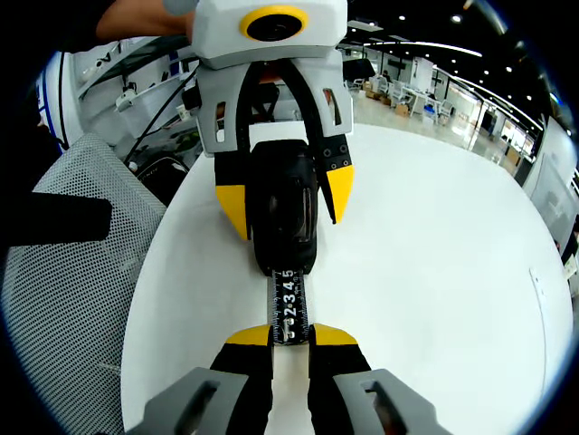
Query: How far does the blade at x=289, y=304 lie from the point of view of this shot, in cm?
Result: 13 centimeters
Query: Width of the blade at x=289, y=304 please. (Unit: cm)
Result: 2 centimeters
